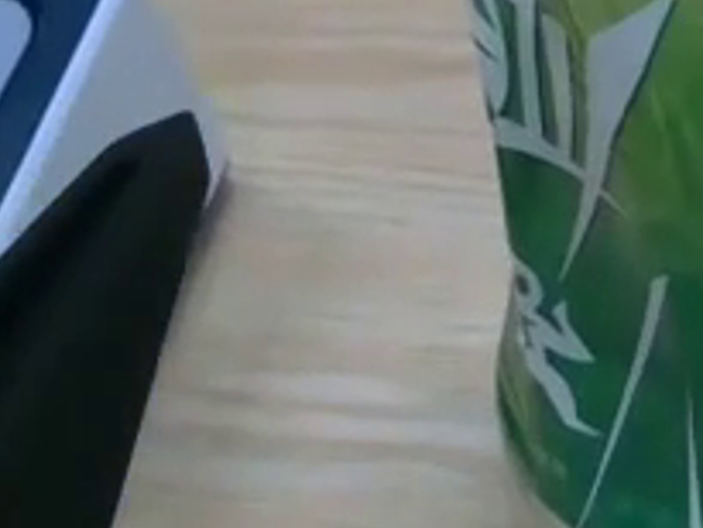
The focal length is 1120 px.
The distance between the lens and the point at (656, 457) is 16.0 cm.
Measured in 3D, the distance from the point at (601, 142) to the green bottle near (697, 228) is 1.6 cm.
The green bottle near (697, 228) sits 12.1 cm from the camera.
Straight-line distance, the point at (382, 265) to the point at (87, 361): 18.5 cm.
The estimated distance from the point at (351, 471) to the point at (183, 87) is 9.4 cm.
